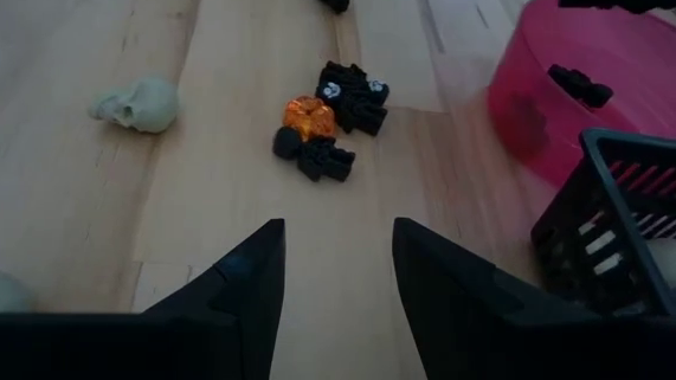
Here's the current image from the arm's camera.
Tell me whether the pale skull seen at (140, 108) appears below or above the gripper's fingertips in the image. In the image, the pale skull seen at (140, 108) is above the gripper's fingertips.
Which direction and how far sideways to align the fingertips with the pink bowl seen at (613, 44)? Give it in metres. Roughly 0.168 metres right for the pink bowl seen at (613, 44).
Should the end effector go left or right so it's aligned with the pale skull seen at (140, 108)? left
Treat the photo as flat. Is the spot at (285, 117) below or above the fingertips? The spot at (285, 117) appears above the fingertips in the photo.
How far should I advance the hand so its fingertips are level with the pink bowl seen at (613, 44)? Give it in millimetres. Approximately 133 millimetres.
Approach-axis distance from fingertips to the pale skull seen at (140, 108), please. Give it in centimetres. 5.3 centimetres.
